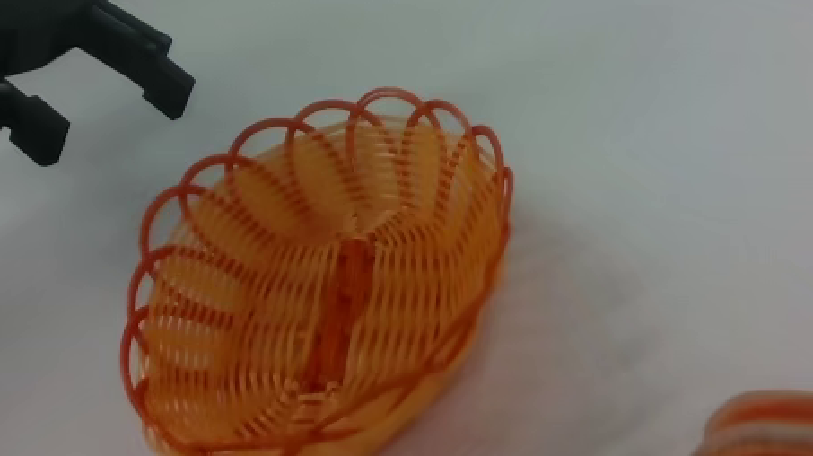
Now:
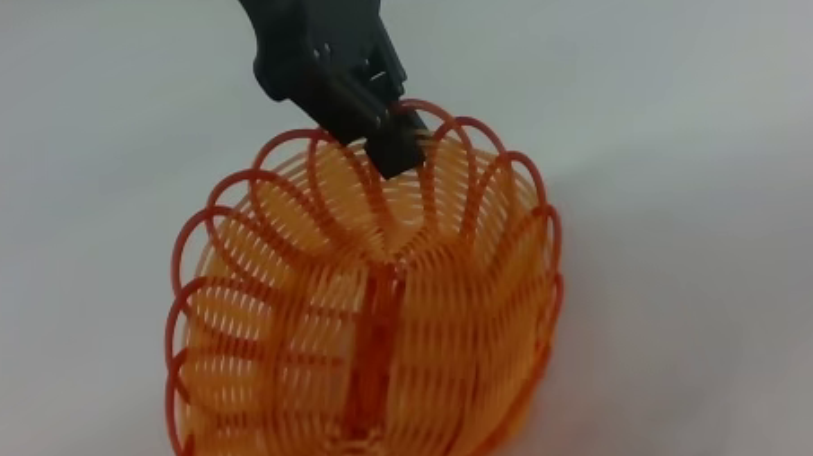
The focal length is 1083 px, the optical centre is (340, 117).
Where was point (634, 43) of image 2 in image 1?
[568, 22]
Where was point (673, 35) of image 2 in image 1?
[606, 13]
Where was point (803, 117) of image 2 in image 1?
[730, 83]
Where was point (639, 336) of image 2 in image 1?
[582, 286]
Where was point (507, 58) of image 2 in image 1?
[446, 39]
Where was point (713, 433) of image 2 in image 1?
[655, 369]
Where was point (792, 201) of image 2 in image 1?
[723, 158]
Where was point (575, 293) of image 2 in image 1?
[519, 250]
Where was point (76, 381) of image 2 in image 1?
[24, 356]
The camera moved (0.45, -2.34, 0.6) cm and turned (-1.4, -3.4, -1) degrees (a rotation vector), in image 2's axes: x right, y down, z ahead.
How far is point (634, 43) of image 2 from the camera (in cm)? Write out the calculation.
Same point in image 1: (568, 22)
Lens distortion: small
Without the rotation = (568, 22) rotated by (1.4, 3.4, 1) degrees = (639, -2)
Parallax in y = -2 - 43 = -45 px
Pixels from centre = -2 - 117 = -119 px
Depth = (focal length × move down - pixels from centre × move ahead) / parallax = (1083 × (-2.34) - (-119) × 0.6) / (-45) = (-2534.22 - (-71.4)) / (-45) = -2462.82 / (-45) = 54.7 cm
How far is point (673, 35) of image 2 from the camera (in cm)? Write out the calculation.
Same point in image 1: (606, 13)
Lens distortion: small
Without the rotation = (606, 13) rotated by (1.4, 3.4, 1) degrees = (678, -10)
Parallax in y = -10 - 35 = -45 px
Pixels from centre = -10 - 117 = -127 px
Depth = (focal length × move down - pixels from centre × move ahead) / parallax = (1083 × (-2.34) - (-127) × 0.6) / (-45) = (-2534.22 - (-76.2)) / (-45) = -2458.02 / (-45) = 54.6 cm
